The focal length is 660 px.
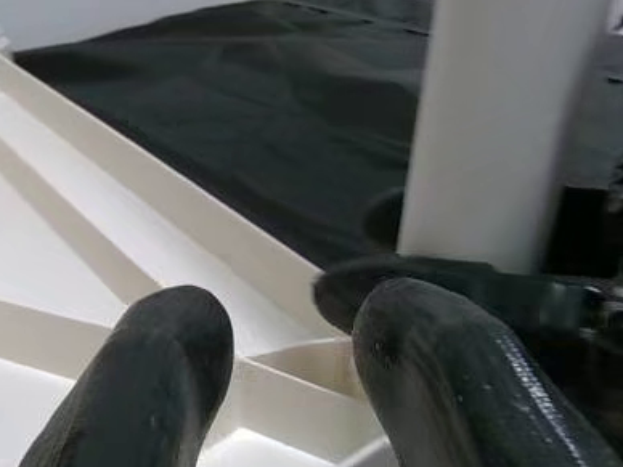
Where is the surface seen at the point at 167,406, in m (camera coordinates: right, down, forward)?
(-0.015, 0.018, 0.066)

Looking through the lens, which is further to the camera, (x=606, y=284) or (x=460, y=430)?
(x=606, y=284)

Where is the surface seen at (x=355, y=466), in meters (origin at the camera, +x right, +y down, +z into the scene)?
(0.010, 0.053, 0.145)

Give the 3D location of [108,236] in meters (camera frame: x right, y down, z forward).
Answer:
(-0.080, 0.001, 0.250)

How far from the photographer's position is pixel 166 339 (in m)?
0.077

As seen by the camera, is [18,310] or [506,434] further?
[18,310]

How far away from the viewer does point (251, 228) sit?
23.8 cm

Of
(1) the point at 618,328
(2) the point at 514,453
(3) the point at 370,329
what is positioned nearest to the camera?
(2) the point at 514,453

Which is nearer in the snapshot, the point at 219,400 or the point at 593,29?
the point at 219,400

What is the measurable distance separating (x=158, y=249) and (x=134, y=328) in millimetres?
188

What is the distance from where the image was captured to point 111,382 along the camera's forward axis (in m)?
0.066

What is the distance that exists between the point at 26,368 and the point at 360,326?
15.2 cm

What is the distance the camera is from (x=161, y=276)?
0.244 metres

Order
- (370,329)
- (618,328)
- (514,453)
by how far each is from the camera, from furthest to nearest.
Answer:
(618,328), (370,329), (514,453)

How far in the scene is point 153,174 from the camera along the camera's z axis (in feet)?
0.945

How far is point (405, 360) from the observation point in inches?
3.05

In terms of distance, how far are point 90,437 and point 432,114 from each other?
14.1 cm

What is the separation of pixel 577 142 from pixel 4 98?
1.191 ft

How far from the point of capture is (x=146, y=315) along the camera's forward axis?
82 millimetres

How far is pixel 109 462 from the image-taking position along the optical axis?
5.8cm

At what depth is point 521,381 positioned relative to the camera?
0.221ft

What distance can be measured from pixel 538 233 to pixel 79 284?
0.166 meters

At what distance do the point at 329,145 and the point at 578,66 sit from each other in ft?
0.739
